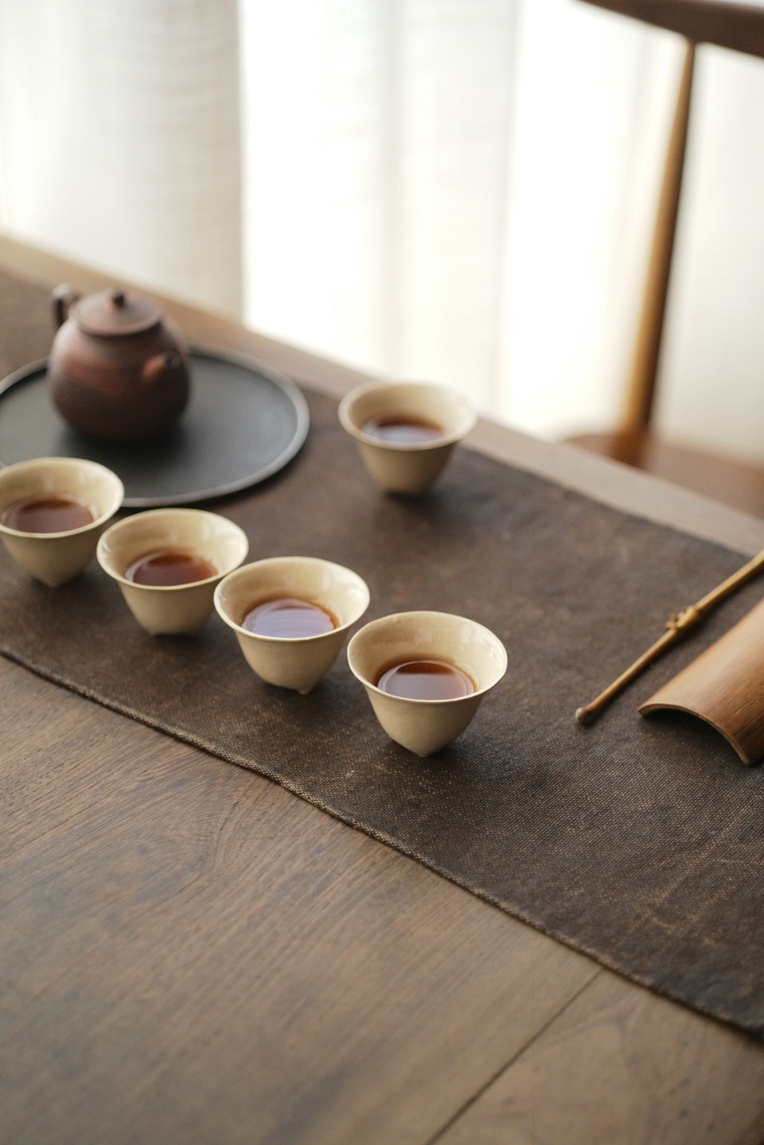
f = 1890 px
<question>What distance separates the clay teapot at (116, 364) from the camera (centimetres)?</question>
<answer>approximately 101.0 centimetres</answer>
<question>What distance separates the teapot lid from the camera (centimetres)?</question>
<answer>approximately 101.9 centimetres</answer>
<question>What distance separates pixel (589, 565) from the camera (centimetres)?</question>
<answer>approximately 97.9 centimetres</answer>
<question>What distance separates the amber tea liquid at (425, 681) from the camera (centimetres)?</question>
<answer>approximately 86.1 centimetres</answer>
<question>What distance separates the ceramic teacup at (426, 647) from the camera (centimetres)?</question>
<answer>approximately 87.4 centimetres</answer>
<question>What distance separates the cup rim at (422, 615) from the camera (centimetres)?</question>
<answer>approximately 87.4 centimetres</answer>
